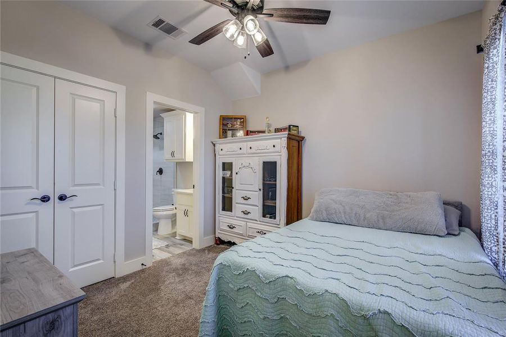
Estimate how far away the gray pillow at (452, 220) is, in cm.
195.0
